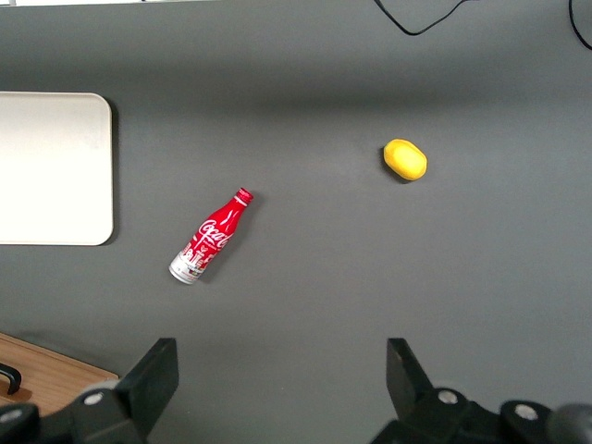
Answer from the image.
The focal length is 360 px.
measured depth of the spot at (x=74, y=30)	24 inches
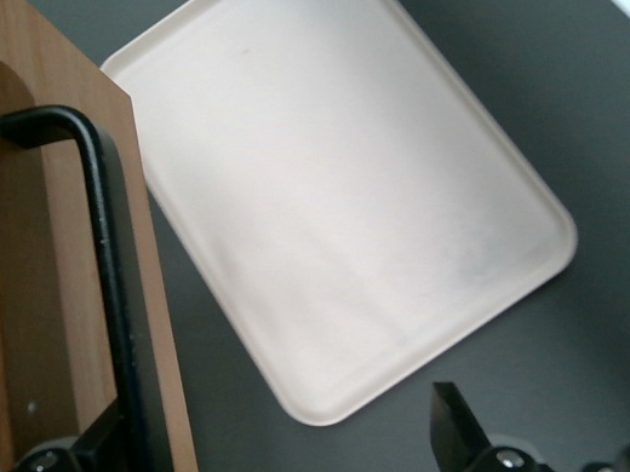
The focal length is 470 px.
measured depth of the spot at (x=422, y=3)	16 inches
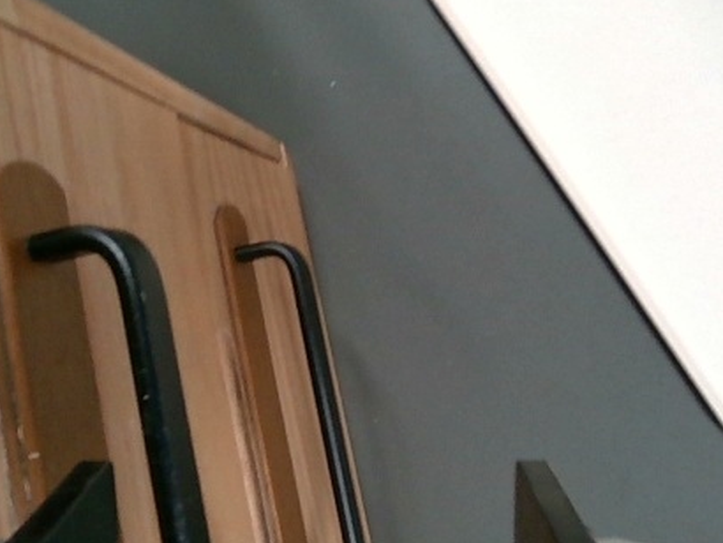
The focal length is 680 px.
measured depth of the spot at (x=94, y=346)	7 inches
